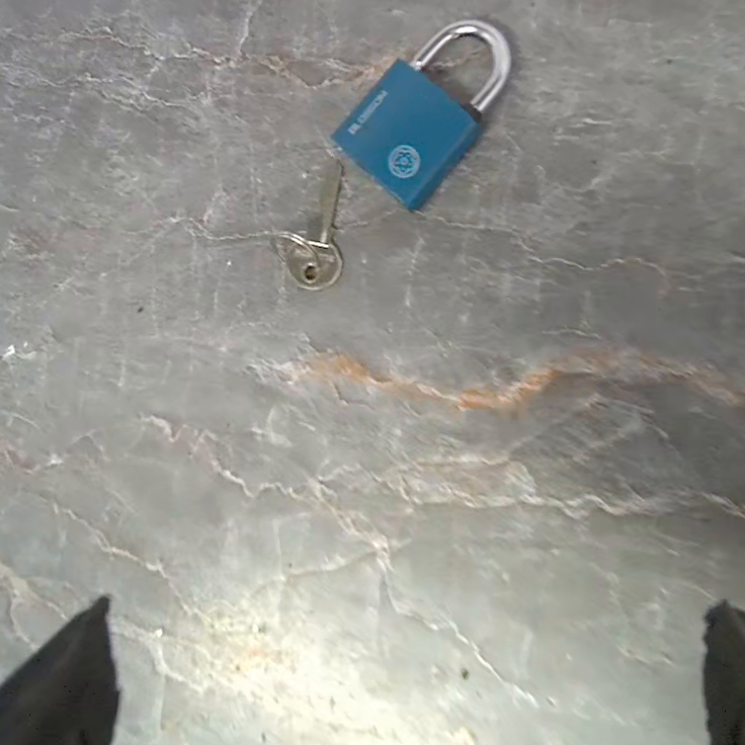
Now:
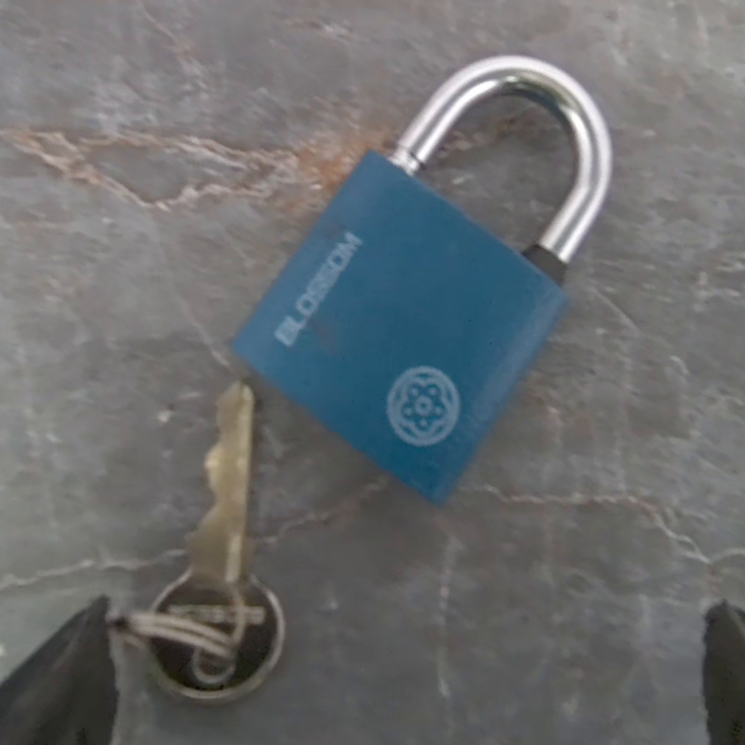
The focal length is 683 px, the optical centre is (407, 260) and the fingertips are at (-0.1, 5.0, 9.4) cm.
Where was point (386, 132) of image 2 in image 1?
[411, 54]
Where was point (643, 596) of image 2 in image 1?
[506, 274]
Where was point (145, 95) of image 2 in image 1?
[313, 40]
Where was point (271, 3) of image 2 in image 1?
[372, 0]
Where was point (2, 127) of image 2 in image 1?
[255, 53]
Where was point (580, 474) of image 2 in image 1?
[484, 216]
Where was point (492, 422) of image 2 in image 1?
[438, 176]
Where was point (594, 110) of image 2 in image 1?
[504, 44]
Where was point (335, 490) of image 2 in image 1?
[371, 212]
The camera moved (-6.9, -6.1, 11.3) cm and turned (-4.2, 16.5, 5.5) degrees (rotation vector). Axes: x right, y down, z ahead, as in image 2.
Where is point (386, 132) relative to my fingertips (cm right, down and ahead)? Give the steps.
In image 1: (411, 54)
Lens distortion: small
Corrected for the turn = (411, 54) rotated by (4.2, -16.5, -5.5) degrees = (182, -3)
Parallax in x = 182 - 386 = -204 px
Pixels from centre = 182 - 407 = -225 px
Depth = (focal length × move right - pixels from centre × move ahead) / parallax = (683 × (-6.9) - (-225) × 11.3) / (-204) = (-4712.7 - (-2542.5)) / (-204) = -2170.2 / (-204) = 10.6 cm
Right of the camera = (x - centre x) × depth / focal length = (386 - 407) × 10.6 / 683 = -0.3 cm
Down from the camera = (y - centre y) × depth / focal length = (132 - 260) × 10.6 / 683 = -2.0 cm
Offset = (right, down, depth) - fingertips = (-0.3, -2.0, 10.6) - (-0.1, 5.0, 9.4) = (-0.2, -7.0, 1.2) cm
Would the fingertips close on that exact spot? no
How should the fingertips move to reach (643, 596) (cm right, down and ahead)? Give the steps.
In image 1: (506, 274)
Lens distortion: small
Corrected for the turn = (506, 274) rotated by (4.2, -16.5, -5.5) degrees = (307, 224)
Parallax in y = 224 - 596 = -372 px
Pixels from centre = 224 - 260 = -36 px
Depth = (focal length × move down - pixels from centre × move ahead) / parallax = (683 × (-6.1) - (-36) × 11.3) / (-372) = (-4166.3 - (-406.8)) / (-372) = -3759.5 / (-372) = 10.1 cm
Right of the camera ≈ 3.5 cm
Down from the camera ≈ 4.7 cm
Offset = (right, down, depth) - fingertips = (3.5, 4.7, 10.1) - (-0.1, 5.0, 9.4) = (3.6, -0.3, 0.7) cm
Would the fingertips close on that exact spot? maybe
